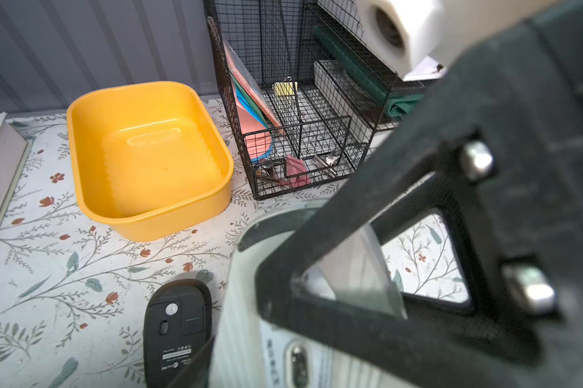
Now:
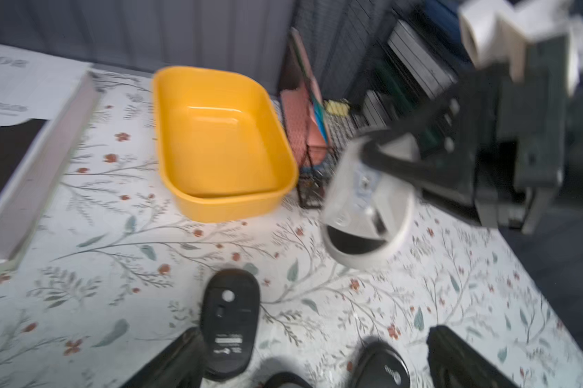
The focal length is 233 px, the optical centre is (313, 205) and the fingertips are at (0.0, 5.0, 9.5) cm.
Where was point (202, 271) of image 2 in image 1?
[152, 290]
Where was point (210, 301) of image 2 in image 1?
[152, 319]
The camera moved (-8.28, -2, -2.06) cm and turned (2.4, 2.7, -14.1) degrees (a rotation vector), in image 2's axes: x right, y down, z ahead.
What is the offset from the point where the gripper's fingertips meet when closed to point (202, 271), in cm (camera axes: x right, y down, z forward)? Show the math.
Same point in image 1: (152, 290)
Lens distortion: small
Without the rotation = (152, 290) rotated by (-2.4, -2.7, 14.1) degrees = (115, 259)
Disparity in x = 115 - 202 = -87 px
Pixels from centre = 115 - 313 = -198 px
Depth = (focal length * move right - pixels from centre * move ahead) / disparity = (233 * (-8.28) - (-198) * (-2.06)) / (-87) = (-1929.24 - 407.88) / (-87) = -2337.12 / (-87) = 26.9 cm
Right of the camera ≈ -12.9 cm
Down from the camera ≈ 7.1 cm
From the fingertips = (right, down, depth) - fingertips = (-12.9, 7.1, 26.9) - (0.0, 5.0, 9.5) = (-12.9, 2.1, 17.4) cm
Between the fingers? no
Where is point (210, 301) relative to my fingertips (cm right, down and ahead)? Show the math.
Same point in image 1: (152, 319)
Lens distortion: small
Without the rotation = (152, 319) rotated by (-2.4, -2.7, 14.1) degrees = (106, 289)
Disparity in x = 106 - 210 = -104 px
Pixels from centre = 106 - 313 = -207 px
Depth = (focal length * move right - pixels from centre * move ahead) / disparity = (233 * (-8.28) - (-207) * (-2.06)) / (-104) = (-1929.24 - 426.42) / (-104) = -2355.66 / (-104) = 22.7 cm
Right of the camera ≈ -10.0 cm
Down from the camera ≈ 8.7 cm
From the fingertips = (right, down, depth) - fingertips = (-10.0, 8.7, 22.7) - (0.0, 5.0, 9.5) = (-10.0, 3.7, 13.2) cm
Between the fingers? no
